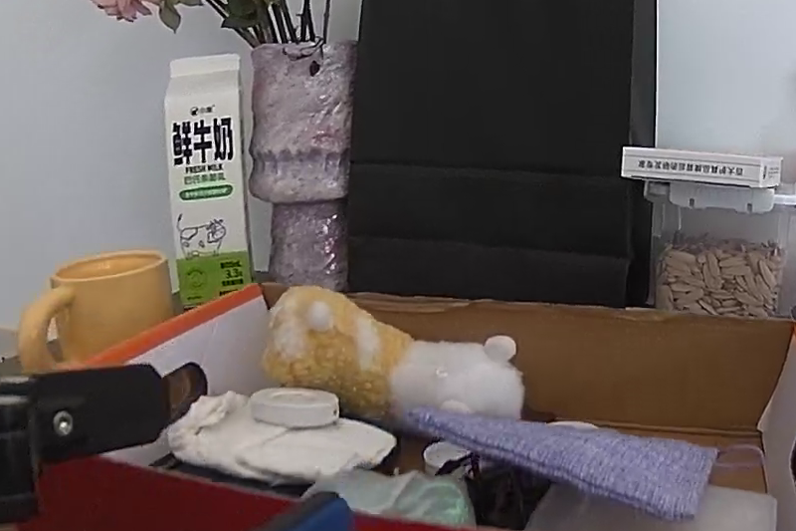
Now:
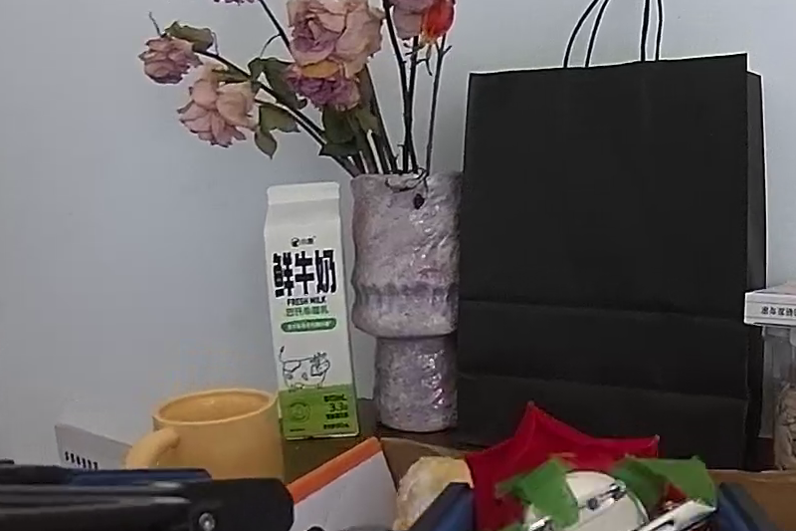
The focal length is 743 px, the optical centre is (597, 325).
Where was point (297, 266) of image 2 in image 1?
[195, 135]
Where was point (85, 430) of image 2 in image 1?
out of view
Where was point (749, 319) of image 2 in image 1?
[627, 172]
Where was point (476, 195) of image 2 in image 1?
[370, 63]
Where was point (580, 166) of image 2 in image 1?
[471, 32]
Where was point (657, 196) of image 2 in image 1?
[544, 59]
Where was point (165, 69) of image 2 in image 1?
out of view
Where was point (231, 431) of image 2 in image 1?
[123, 288]
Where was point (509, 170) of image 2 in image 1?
[403, 37]
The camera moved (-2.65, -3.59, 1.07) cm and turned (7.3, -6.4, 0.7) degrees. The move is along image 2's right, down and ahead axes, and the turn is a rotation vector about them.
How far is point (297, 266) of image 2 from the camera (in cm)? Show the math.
Same point in image 1: (195, 135)
Lens distortion: too large to triangulate
Depth ~ 62.0 cm
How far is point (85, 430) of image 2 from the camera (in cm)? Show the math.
Same point in image 1: out of view, so can't triangulate
Depth ~ 105.9 cm
